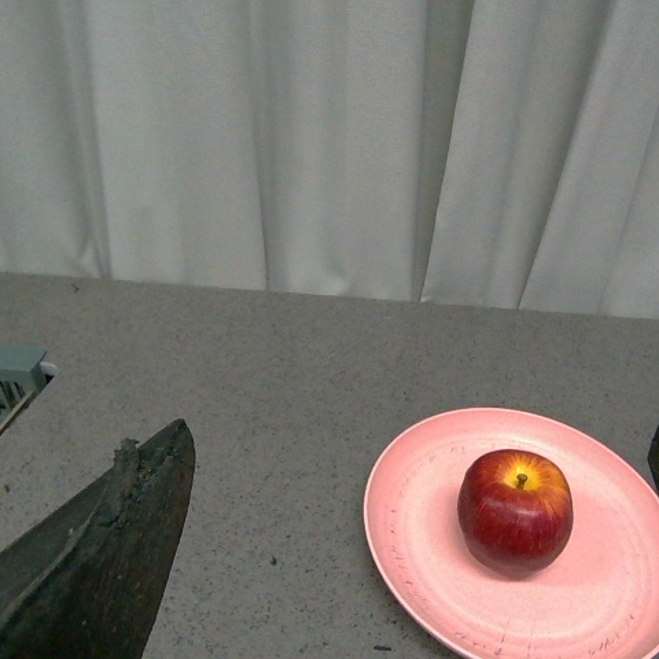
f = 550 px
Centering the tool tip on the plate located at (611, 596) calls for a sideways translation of 6.3 inches to the right.
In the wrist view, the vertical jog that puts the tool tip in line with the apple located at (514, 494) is 7.9 inches down.
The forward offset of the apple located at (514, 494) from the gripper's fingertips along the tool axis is 7.0 inches.
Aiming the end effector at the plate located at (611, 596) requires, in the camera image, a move down.
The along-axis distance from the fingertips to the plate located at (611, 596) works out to 6.1 inches.
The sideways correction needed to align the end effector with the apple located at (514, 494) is 3.4 inches to the right.
